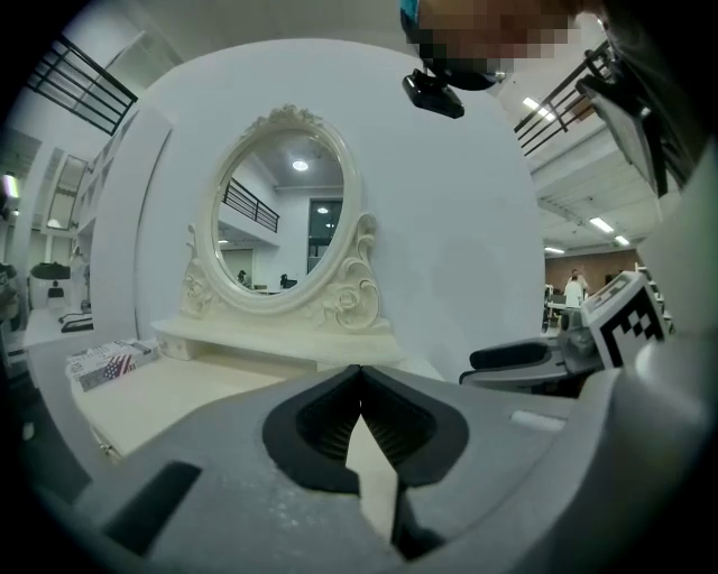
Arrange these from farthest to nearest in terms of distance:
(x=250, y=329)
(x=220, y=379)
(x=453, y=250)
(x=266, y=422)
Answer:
(x=453, y=250) → (x=250, y=329) → (x=220, y=379) → (x=266, y=422)

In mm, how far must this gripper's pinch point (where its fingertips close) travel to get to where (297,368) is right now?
371

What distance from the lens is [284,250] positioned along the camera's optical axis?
1.613 ft

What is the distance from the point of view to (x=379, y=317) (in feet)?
1.47

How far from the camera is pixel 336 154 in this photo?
1.417 ft

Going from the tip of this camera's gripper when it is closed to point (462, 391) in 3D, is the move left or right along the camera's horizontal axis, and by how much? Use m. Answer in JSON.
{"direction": "right", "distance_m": 0.040}

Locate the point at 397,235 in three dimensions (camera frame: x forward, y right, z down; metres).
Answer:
(0.474, 0.110, -0.139)

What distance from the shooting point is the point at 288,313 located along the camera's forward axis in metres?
0.43

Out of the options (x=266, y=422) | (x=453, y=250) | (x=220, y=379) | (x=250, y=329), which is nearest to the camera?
(x=266, y=422)

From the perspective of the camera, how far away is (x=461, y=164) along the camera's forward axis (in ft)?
1.57

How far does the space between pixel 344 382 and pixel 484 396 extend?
6.9cm

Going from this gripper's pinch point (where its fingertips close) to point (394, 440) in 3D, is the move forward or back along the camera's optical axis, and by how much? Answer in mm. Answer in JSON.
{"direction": "back", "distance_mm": 41}

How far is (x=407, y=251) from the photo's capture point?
18.70 inches

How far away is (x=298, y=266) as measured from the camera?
486mm

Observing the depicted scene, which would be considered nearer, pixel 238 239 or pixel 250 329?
pixel 250 329

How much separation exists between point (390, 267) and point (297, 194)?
375 mm

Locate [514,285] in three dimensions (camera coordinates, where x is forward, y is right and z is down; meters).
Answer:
(0.484, 0.556, 0.006)

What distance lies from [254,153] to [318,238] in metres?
0.44

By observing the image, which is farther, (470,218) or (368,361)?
(470,218)

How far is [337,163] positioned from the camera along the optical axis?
0.45 m

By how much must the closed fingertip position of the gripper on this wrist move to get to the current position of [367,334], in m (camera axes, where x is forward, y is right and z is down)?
(0.318, 0.012, 0.079)

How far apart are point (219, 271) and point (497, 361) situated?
66.2cm

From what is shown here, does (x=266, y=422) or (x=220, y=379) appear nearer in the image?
(x=266, y=422)

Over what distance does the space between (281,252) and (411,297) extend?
41.3 centimetres

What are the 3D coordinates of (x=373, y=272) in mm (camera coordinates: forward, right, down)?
(471, 38, -30)

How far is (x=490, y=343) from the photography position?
0.48 meters

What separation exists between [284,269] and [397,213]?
377 mm
